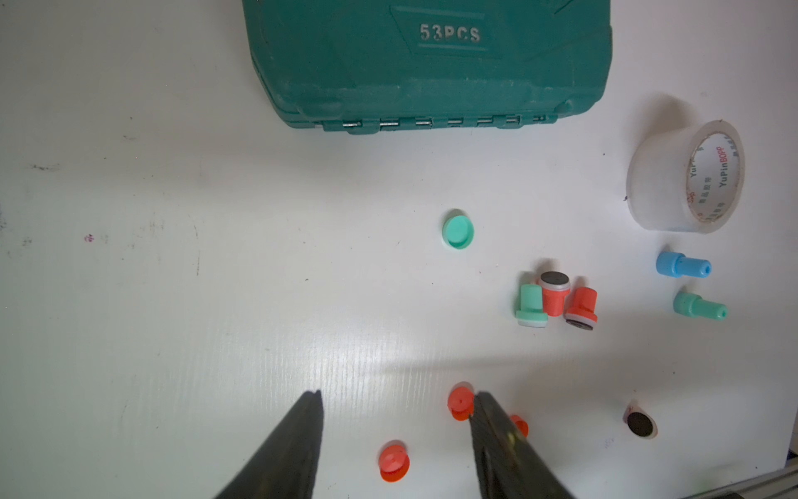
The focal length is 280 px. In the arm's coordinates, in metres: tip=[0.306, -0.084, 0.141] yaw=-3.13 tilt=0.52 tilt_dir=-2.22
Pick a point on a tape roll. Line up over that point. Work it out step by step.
Tape roll: at (685, 177)
Where the gripper would land: (343, 307)
Gap right in the image: about 0.300 m
Gap up in the image: about 0.099 m
Image right, in the arm's axes = (cos(yaw), sin(yaw)) = (cos(-3.13), sin(-3.13)) = (-1.000, -0.012)
Image up, in the arm's axes = (-sin(yaw), cos(yaw)) = (0.012, -1.000)
Move = gap right * image right + gap up * image up = 0.300 * (-1.000, -0.012) + 0.099 * (0.012, -1.000) = (-0.299, -0.103) m
Target = tip + move = (0.306, -0.084) + (-0.299, -0.103) = (0.007, -0.187) m
Distance to move = sqrt((-0.299)^2 + (-0.103)^2) = 0.316 m
Lined up to begin with (within 0.02 m)? 0.316 >= 0.02, so no
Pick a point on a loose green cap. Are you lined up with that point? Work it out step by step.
Loose green cap: at (458, 232)
Where the gripper would land: (343, 307)
Gap right in the image: about 0.097 m
Gap up in the image: about 0.054 m
Image right, in the arm's axes = (cos(yaw), sin(yaw)) = (cos(-3.13), sin(-3.13)) = (-1.000, -0.012)
Image up, in the arm's axes = (-sin(yaw), cos(yaw)) = (0.012, -1.000)
Move = gap right * image right + gap up * image up = 0.097 * (-1.000, -0.012) + 0.054 * (0.012, -1.000) = (-0.096, -0.055) m
Target = tip + move = (0.306, -0.084) + (-0.096, -0.055) = (0.210, -0.139) m
Distance to move = sqrt((-0.096)^2 + (-0.055)^2) = 0.111 m
Lined up (within 0.02 m)? 0.111 >= 0.02, so no
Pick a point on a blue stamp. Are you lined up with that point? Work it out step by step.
Blue stamp: at (682, 265)
Where the gripper would land: (343, 307)
Gap right in the image: about 0.359 m
Gap up in the image: about 0.018 m
Image right, in the arm's axes = (cos(yaw), sin(yaw)) = (cos(-3.13), sin(-3.13)) = (-1.000, -0.012)
Image up, in the arm's axes = (-sin(yaw), cos(yaw)) = (0.012, -1.000)
Move = gap right * image right + gap up * image up = 0.359 * (-1.000, -0.012) + 0.018 * (0.012, -1.000) = (-0.359, -0.022) m
Target = tip + move = (0.306, -0.084) + (-0.359, -0.022) = (-0.053, -0.106) m
Distance to move = sqrt((-0.359)^2 + (-0.022)^2) = 0.360 m
Lined up (within 0.02 m)? 0.360 >= 0.02, so no
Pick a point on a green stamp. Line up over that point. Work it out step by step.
Green stamp: at (700, 306)
Where the gripper would land: (343, 307)
Gap right in the image: about 0.397 m
Gap up in the image: about -0.028 m
Image right, in the arm's axes = (cos(yaw), sin(yaw)) = (cos(-3.13), sin(-3.13)) = (-1.000, -0.012)
Image up, in the arm's axes = (-sin(yaw), cos(yaw)) = (0.012, -1.000)
Move = gap right * image right + gap up * image up = 0.397 * (-1.000, -0.012) + (-0.028) * (0.012, -1.000) = (-0.397, 0.023) m
Target = tip + move = (0.306, -0.084) + (-0.397, 0.023) = (-0.091, -0.061) m
Distance to move = sqrt((-0.397)^2 + 0.023^2) = 0.398 m
Lined up to begin with (within 0.02 m)? 0.398 >= 0.02, so no
